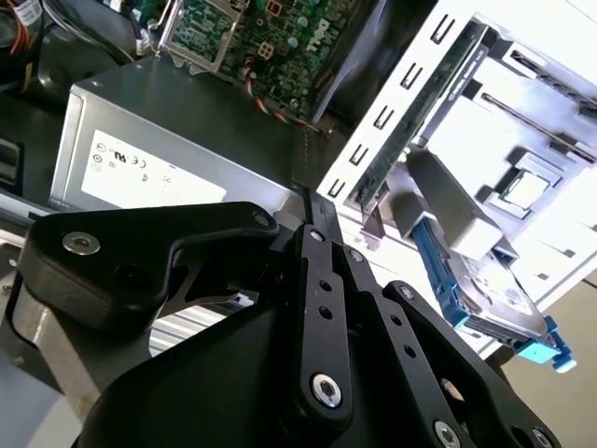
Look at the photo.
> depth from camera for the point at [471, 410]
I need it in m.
0.086
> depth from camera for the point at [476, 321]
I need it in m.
0.278
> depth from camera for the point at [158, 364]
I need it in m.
0.061
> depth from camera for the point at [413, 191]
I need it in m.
0.384
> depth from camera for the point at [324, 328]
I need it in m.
0.077
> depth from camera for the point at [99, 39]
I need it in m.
0.303
